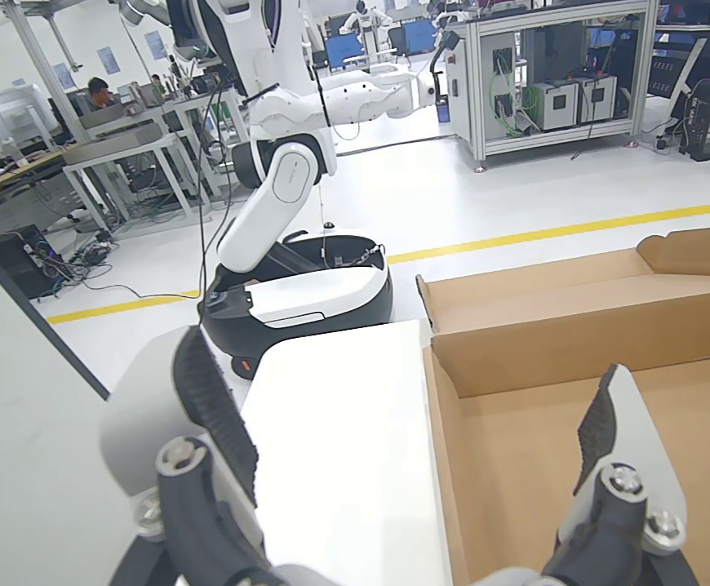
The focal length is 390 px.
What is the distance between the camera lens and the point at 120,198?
12.211 feet

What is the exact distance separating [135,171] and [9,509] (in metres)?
4.063

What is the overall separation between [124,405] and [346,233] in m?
1.605

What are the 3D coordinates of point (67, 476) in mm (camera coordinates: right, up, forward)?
(-328, -206, 440)

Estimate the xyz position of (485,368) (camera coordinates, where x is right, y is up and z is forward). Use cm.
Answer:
(11.4, -6.5, 32.9)

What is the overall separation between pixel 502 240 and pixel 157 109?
292.9cm

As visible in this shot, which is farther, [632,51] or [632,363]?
[632,51]

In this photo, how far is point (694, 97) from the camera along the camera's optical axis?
2.270 m

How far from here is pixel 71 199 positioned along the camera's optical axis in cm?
360.9

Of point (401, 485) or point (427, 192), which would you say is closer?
point (401, 485)

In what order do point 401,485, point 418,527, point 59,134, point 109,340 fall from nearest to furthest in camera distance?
point 418,527, point 401,485, point 109,340, point 59,134

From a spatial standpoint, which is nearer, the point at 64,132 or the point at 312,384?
the point at 312,384

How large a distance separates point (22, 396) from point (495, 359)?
487mm

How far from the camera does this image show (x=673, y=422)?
0.263 meters

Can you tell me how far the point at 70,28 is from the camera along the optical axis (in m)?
4.721

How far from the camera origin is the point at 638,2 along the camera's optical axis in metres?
2.341

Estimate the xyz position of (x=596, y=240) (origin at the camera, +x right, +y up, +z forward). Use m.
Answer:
(1.170, 0.266, 1.810)

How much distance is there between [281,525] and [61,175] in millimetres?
4199

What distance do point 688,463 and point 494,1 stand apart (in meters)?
3.201

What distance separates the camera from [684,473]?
0.748ft

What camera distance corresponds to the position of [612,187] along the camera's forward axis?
223.2 cm

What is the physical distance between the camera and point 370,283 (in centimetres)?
137.0

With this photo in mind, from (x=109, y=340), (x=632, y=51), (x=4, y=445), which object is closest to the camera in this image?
(x=4, y=445)
